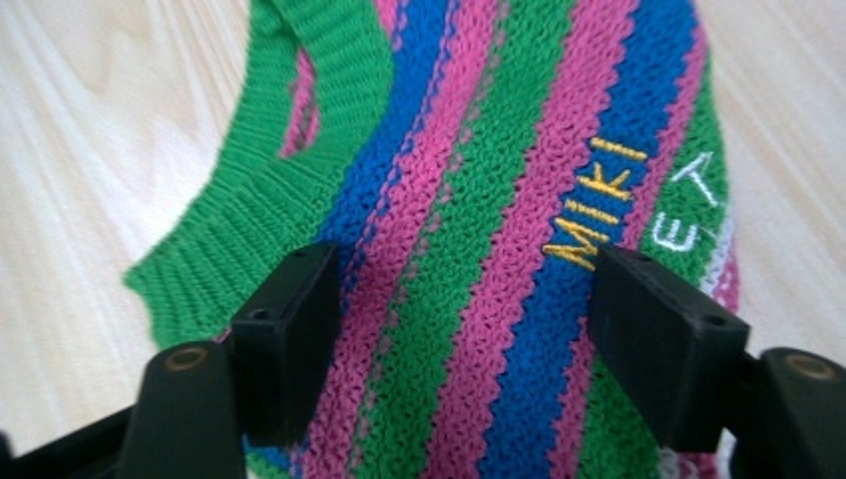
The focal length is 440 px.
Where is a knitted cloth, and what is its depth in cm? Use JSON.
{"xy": [473, 136], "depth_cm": 9.5}
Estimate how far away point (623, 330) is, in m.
0.079
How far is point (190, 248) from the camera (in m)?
0.102
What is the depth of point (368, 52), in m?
0.104
